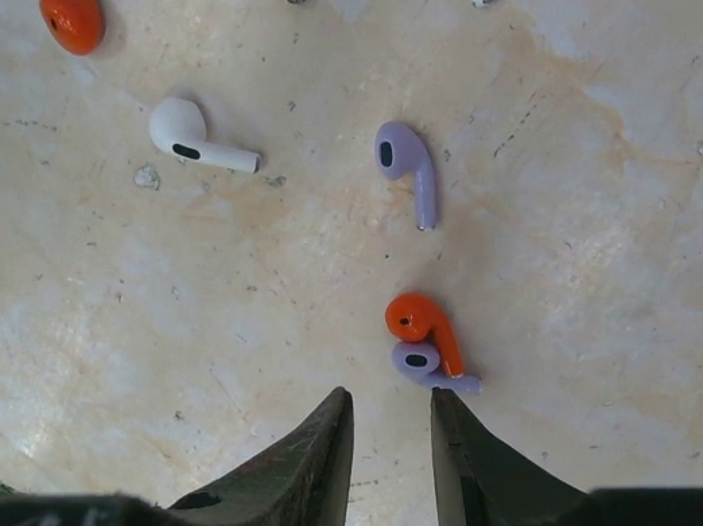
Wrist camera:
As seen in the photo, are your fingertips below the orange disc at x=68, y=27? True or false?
true
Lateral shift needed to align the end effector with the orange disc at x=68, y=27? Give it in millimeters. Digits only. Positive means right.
-90
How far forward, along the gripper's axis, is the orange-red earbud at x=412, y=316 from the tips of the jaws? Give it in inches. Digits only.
1.1
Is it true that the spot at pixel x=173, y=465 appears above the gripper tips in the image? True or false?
false
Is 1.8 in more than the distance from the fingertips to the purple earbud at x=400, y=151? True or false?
false
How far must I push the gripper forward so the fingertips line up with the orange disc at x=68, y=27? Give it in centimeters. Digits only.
7.6
